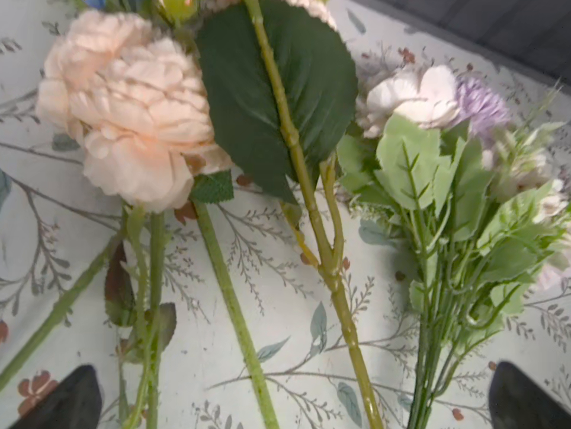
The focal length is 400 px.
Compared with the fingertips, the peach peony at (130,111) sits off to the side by 0.064 m to the left.
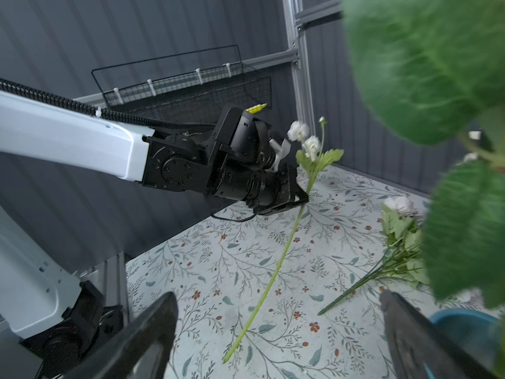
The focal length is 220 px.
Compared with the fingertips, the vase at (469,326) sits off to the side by 0.127 m to the right.
